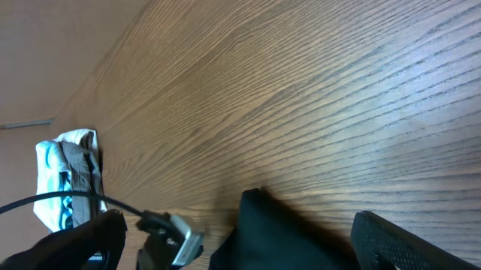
Please say distance from gripper finger tip until the fabric at (271, 242). Measure in centimeters.
Answer:
20.7 cm
